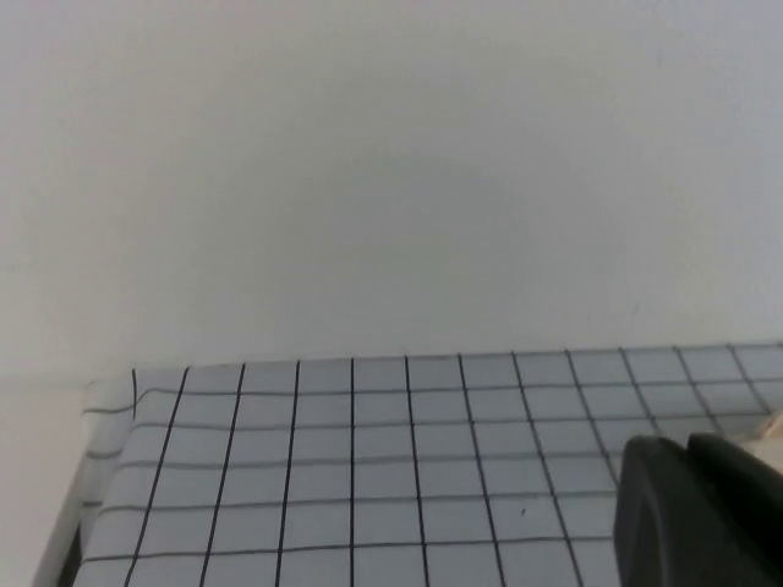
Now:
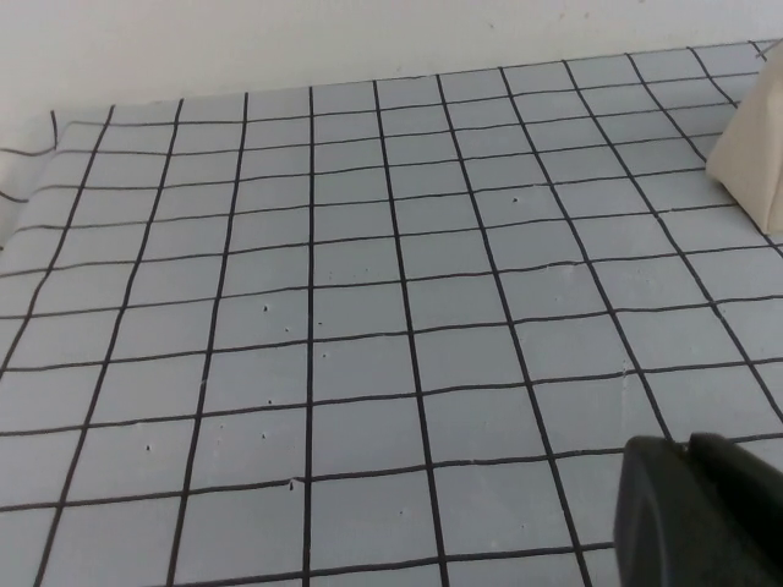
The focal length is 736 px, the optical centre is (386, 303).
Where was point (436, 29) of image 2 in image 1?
[460, 322]
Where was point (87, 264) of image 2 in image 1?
[163, 555]
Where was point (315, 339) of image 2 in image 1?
out of view
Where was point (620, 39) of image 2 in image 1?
[616, 336]
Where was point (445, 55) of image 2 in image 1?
[467, 340]
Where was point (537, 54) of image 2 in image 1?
[545, 343]
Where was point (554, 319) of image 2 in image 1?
out of view
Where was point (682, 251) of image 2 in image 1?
hidden
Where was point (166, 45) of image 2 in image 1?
[237, 325]
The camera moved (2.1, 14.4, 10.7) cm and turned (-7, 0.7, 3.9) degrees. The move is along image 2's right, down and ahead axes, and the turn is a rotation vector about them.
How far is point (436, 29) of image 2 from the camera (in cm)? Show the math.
Same point in image 1: (460, 322)
Lens distortion: small
Without the rotation = (460, 322) rotated by (7, -0.7, -3.9) degrees = (449, 227)
Disparity in y = 227 - 29 = 198 px
Pixels from centre = 227 - 303 = -76 px
Depth = (focal length * move down - pixels from centre * move ahead) / disparity = (736 * 14.4 - (-76) * 10.7) / 198 = (10598.4 - (-813.2)) / 198 = 11411.6 / 198 = 57.6 cm
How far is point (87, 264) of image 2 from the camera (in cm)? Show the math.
Same point in image 1: (163, 555)
Lens distortion: small
Without the rotation = (163, 555) rotated by (7, -0.7, -3.9) degrees = (175, 473)
Disparity in y = 473 - 264 = 209 px
Pixels from centre = 473 - 303 = 170 px
Depth = (focal length * move down - pixels from centre * move ahead) / disparity = (736 * 14.4 - 170 * 10.7) / 209 = (10598.4 - 1819) / 209 = 8779.4 / 209 = 42.0 cm
